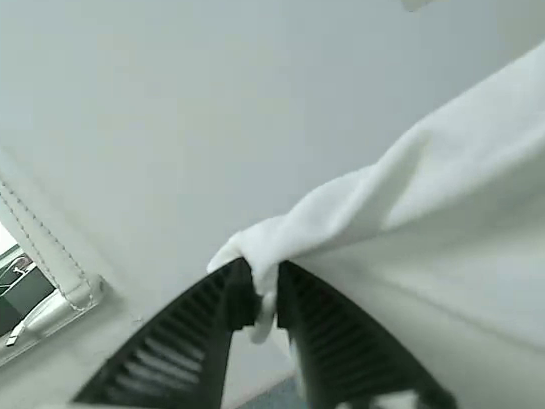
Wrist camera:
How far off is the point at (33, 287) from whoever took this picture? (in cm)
About 70.2 cm

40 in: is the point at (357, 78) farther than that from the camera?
No

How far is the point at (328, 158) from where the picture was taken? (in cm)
About 56.1 cm

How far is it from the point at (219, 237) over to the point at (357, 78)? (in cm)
About 26.1 cm

